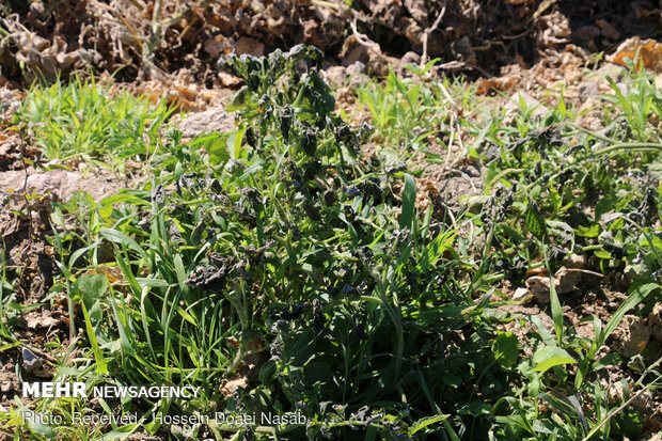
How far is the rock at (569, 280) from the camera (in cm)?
260.5
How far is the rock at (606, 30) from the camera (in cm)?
478.9
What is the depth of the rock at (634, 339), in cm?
232.4
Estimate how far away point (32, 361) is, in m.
2.31
